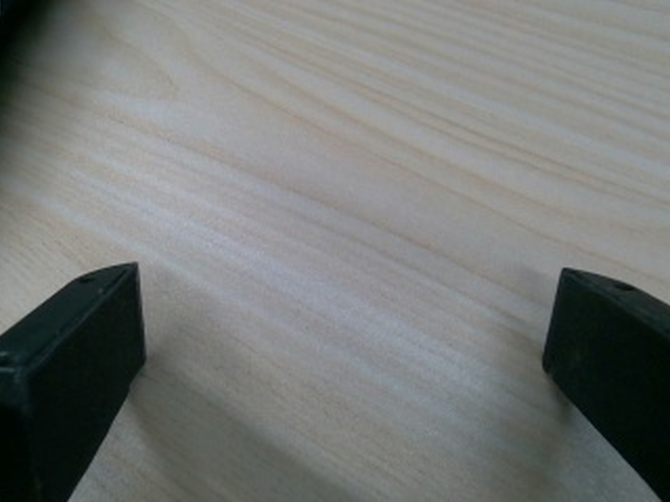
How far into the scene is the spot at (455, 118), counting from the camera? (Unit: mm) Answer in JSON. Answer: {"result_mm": 138}
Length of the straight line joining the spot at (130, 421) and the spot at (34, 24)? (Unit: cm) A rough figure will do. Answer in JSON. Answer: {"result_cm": 14}
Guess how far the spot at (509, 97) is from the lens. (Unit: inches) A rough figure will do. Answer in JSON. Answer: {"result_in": 6}
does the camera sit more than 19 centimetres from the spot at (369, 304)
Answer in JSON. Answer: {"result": false}
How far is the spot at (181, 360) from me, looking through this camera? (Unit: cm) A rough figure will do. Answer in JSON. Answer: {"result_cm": 10}
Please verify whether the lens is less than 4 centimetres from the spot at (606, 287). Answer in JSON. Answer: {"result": false}
